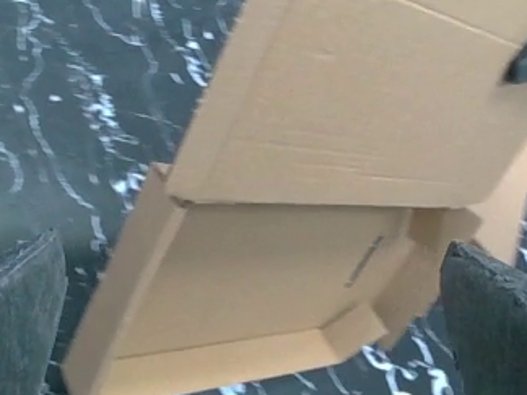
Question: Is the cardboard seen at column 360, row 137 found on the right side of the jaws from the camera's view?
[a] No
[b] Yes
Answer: [b] Yes

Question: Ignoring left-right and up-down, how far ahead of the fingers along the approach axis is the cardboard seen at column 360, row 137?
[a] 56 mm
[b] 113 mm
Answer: [b] 113 mm

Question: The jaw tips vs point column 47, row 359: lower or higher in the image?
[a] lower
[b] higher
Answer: [b] higher

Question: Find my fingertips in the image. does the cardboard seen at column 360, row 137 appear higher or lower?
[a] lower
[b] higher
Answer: [b] higher

